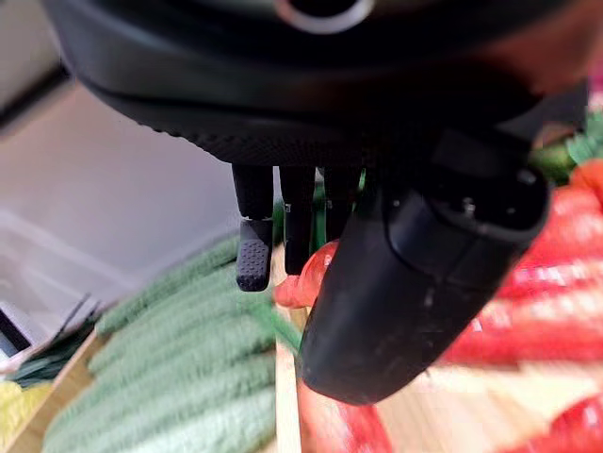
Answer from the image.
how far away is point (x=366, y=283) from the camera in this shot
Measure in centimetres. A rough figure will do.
around 6 cm
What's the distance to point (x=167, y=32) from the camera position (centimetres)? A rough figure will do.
around 4 cm
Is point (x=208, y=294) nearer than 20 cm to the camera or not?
nope
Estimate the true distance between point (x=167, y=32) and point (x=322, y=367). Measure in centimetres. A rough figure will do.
around 8 cm
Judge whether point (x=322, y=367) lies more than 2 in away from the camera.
yep
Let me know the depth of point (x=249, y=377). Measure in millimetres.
around 241 mm
